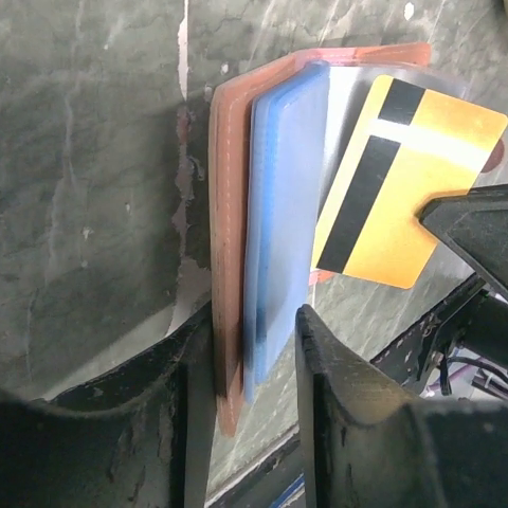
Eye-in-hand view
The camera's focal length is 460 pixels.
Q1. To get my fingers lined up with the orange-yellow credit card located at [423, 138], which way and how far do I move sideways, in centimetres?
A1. right: 6.1

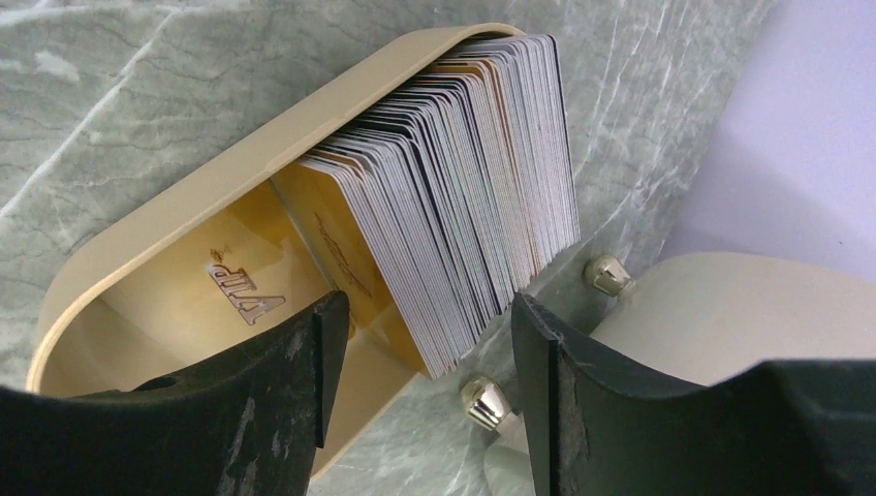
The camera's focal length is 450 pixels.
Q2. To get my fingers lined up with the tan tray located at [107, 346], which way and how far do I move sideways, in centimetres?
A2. left: 9.9

